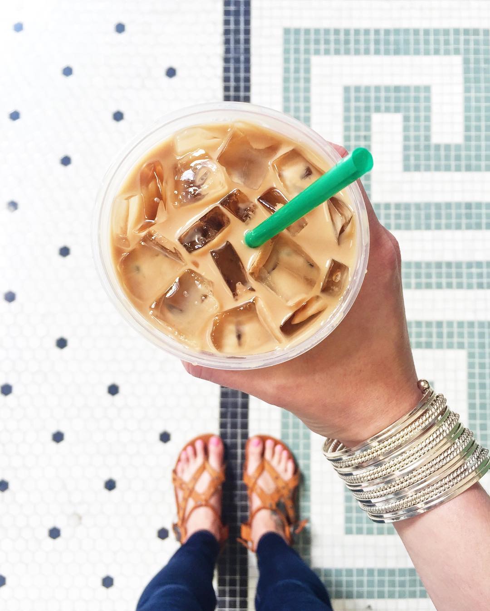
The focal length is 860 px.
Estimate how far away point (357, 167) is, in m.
0.268
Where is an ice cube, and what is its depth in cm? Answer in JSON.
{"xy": [286, 269], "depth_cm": 31.6}
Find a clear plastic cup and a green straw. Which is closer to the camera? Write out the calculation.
Clear plastic cup: at (164, 134), depth ~ 31.7 cm
Green straw: at (312, 197), depth ~ 27.8 cm
Compare the depths: 27.8 < 31.7
Answer: green straw
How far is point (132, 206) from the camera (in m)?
0.317
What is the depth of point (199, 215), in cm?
31.4
